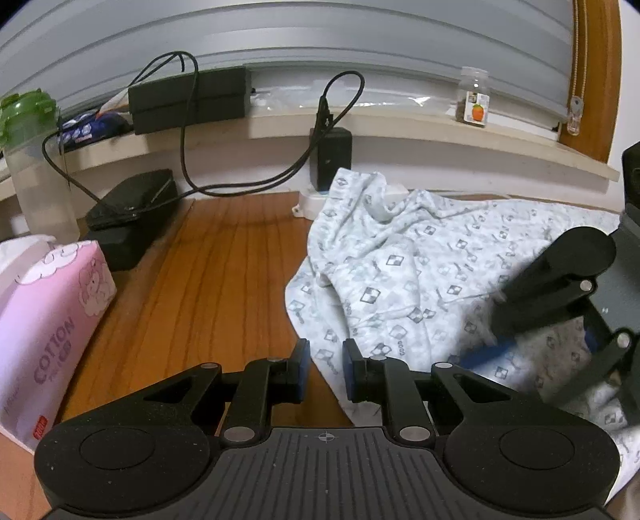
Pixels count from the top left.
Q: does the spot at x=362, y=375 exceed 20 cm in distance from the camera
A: No.
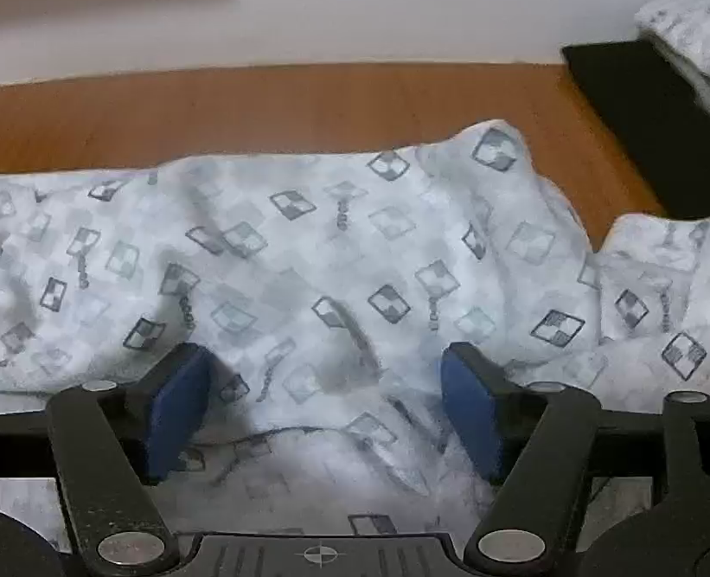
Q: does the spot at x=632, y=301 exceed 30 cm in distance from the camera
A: No.
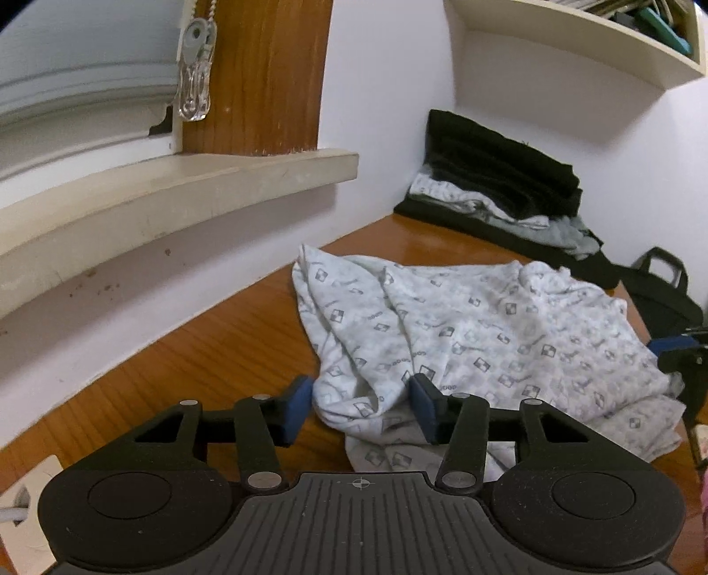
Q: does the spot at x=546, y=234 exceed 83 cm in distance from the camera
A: No.
